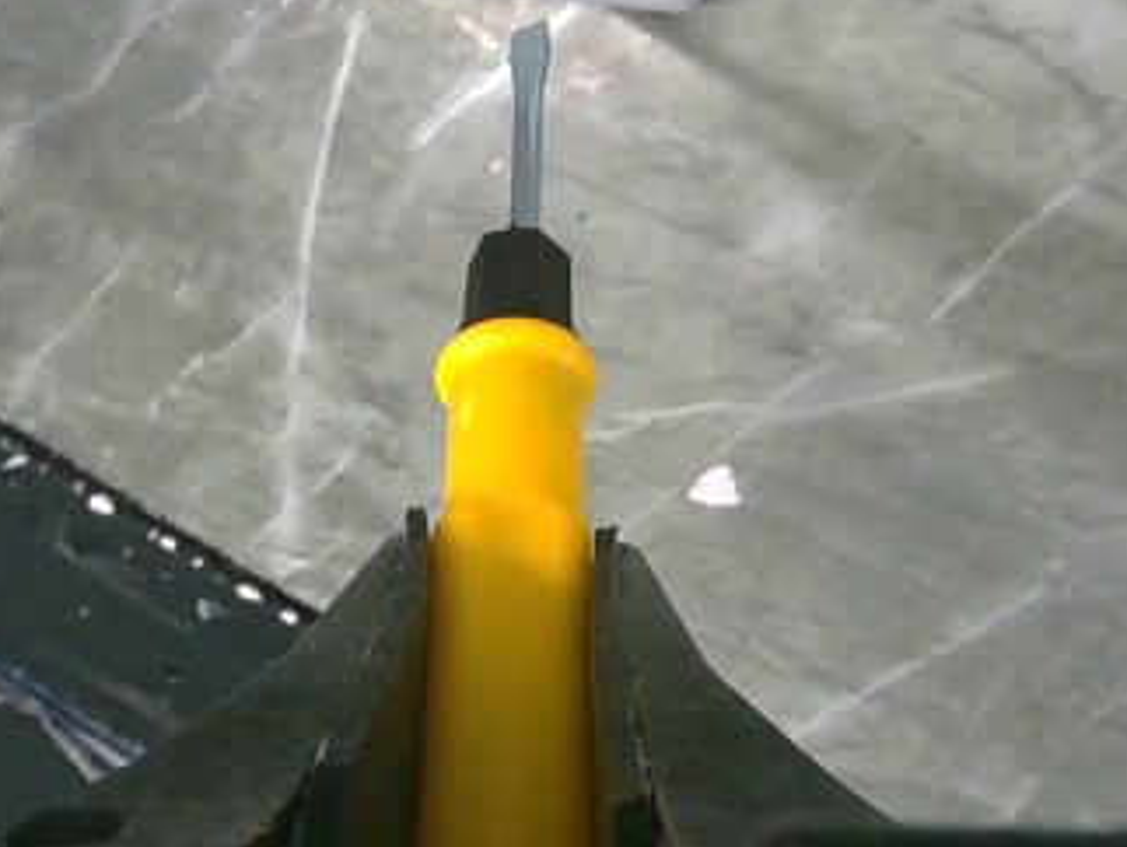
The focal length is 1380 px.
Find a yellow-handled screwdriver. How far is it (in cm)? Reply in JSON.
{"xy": [512, 404], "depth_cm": 15.0}
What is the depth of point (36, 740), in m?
0.328
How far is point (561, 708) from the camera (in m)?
0.119
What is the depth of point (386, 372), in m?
0.263
